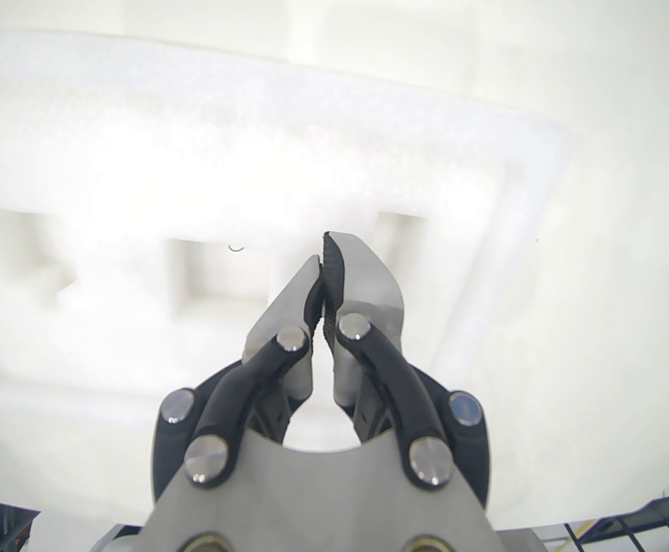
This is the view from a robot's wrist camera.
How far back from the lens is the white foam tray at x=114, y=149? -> 11.4 cm
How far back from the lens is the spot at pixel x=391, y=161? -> 12.5 cm
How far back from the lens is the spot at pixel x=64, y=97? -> 10.2 cm
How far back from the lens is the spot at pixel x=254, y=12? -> 11.5 cm
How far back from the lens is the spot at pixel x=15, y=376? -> 16.3 cm
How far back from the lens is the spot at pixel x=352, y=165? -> 12.5 cm
